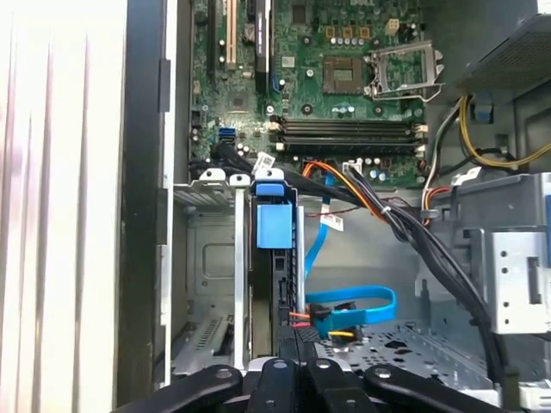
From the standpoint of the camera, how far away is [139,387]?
17.9 centimetres

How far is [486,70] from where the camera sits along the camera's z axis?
0.975 ft

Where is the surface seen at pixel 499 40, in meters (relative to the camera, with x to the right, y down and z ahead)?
(0.172, -0.130, 0.256)

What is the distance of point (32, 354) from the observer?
1.127ft

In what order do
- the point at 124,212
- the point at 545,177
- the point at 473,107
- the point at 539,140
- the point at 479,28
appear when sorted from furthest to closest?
the point at 473,107 → the point at 539,140 → the point at 479,28 → the point at 545,177 → the point at 124,212

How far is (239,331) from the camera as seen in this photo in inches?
7.95

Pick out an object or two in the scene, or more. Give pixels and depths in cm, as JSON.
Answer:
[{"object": "motherboard", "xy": [327, 77], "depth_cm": 35.7}, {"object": "disk", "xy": [274, 259], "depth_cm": 20.8}]

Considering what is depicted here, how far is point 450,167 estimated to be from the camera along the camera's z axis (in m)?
0.366

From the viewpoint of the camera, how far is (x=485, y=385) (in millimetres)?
211

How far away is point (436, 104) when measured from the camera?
368mm

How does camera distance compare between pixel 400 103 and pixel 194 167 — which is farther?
pixel 400 103

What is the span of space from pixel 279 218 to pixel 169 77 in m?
0.105

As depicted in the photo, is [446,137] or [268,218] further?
[446,137]

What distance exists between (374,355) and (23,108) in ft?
1.414

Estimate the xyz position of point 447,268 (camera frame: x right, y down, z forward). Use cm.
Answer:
(12.6, 4.2, 24.7)

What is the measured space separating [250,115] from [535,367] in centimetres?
30.7

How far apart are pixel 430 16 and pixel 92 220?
0.419 metres

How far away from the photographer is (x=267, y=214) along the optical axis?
20.4 centimetres
